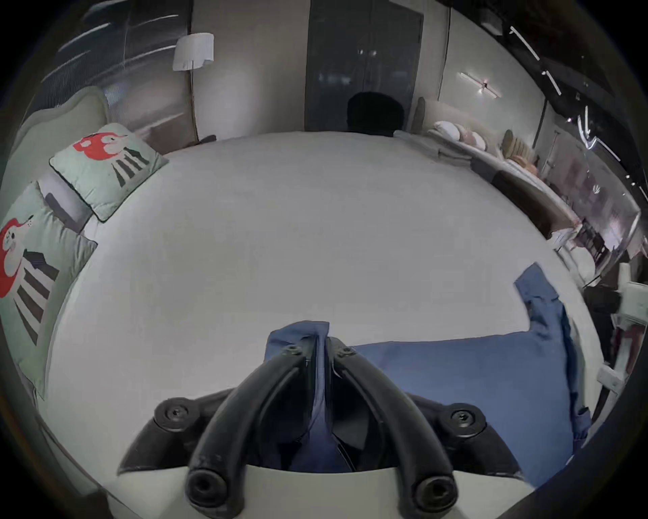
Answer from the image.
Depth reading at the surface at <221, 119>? 167.0 centimetres
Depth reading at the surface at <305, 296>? 21.3 centimetres
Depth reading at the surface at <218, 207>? 32.7 centimetres
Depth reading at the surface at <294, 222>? 30.1 centimetres
